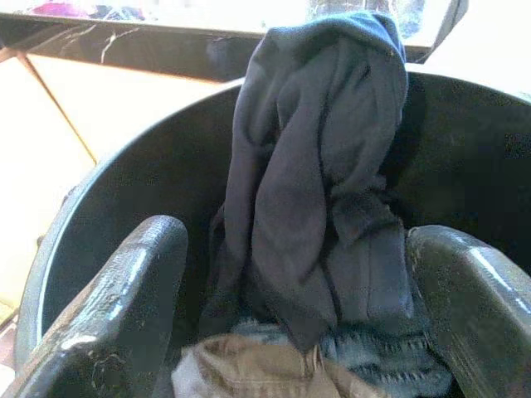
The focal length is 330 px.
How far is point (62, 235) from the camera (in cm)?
16.7
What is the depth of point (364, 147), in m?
0.180
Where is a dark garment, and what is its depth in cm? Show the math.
Pixel: (307, 235)
Endpoints: (298, 26), (306, 349)
Size in the image = √((306 - 298)² + (349 - 26)²) = 323 px
True size ≈ 19.6 cm
Distance from the camera = focal length × true size / size in the image = 330 × 19.6 / 323 = 20.0 cm
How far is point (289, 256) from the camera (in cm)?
20.8
